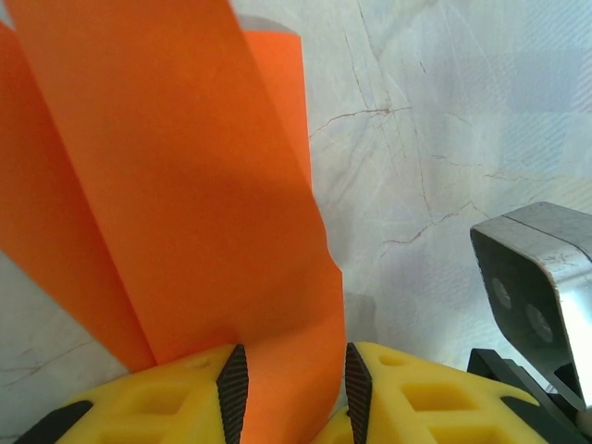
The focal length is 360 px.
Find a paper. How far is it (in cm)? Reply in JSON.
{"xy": [186, 142], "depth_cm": 7.2}
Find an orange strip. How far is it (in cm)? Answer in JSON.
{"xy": [50, 235], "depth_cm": 6.0}
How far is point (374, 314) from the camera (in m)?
0.13
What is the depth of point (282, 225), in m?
0.09
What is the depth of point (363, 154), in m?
0.11
